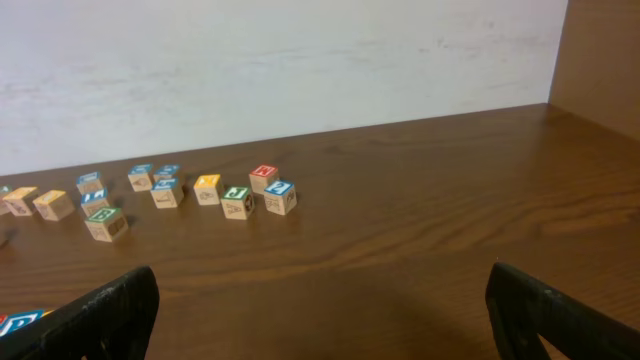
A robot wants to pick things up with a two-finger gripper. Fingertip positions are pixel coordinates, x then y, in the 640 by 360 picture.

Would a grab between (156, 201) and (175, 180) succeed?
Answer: No

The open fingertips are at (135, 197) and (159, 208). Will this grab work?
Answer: No

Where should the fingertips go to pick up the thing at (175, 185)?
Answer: [[151, 199], [188, 197]]

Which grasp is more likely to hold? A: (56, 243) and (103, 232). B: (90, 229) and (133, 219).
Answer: B

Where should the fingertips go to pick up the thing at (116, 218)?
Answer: [[80, 242], [137, 216]]

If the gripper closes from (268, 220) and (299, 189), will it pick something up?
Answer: Yes

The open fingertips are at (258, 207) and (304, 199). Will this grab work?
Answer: Yes

